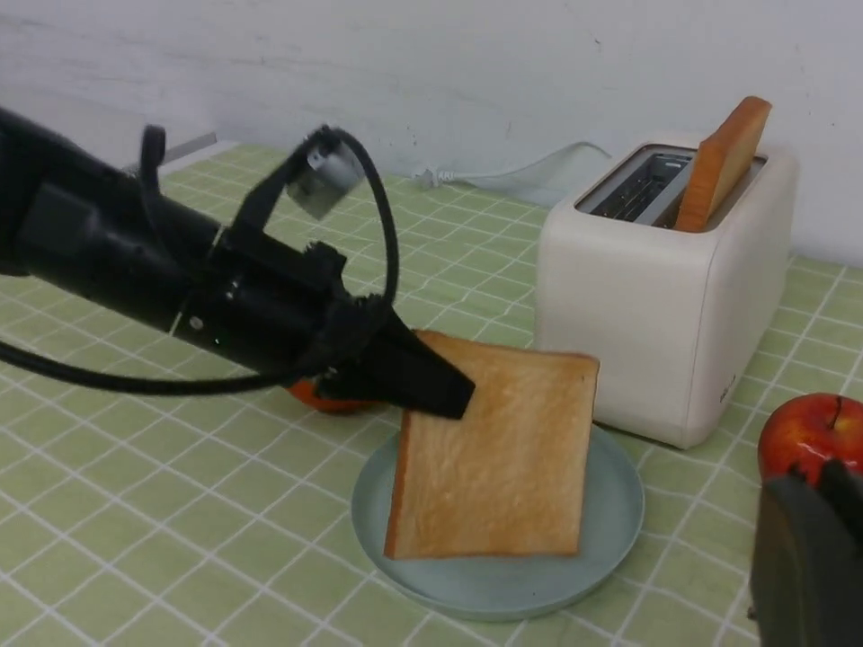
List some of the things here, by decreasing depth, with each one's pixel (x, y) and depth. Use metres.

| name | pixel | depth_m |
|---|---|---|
| white toaster | [672, 320] | 0.505 |
| light blue plate | [490, 589] | 0.479 |

